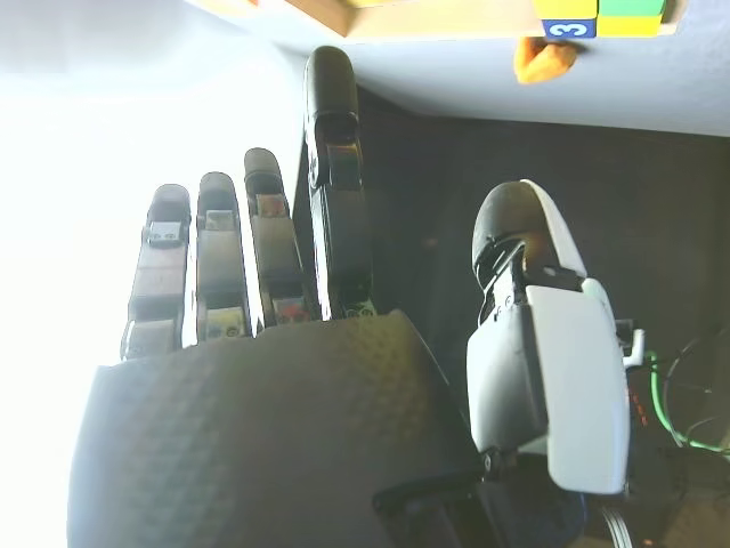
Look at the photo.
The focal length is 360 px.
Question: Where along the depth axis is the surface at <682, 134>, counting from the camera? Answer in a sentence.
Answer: In this image, the depth of the surface at <682, 134> is roughly 0.582 m.

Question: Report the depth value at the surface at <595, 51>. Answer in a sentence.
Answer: The surface at <595, 51> lies at roughly 0.326 m from the camera.

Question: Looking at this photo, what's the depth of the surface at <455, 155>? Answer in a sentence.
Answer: The camera is separated from the surface at <455, 155> by 0.742 m.

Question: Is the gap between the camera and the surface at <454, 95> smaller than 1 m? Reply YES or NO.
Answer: YES

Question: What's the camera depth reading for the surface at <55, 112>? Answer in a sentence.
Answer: The surface at <55, 112> has a depth from the camera of 0.322 m.

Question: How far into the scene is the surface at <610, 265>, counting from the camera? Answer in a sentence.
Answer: The surface at <610, 265> sits 0.676 m from the camera.

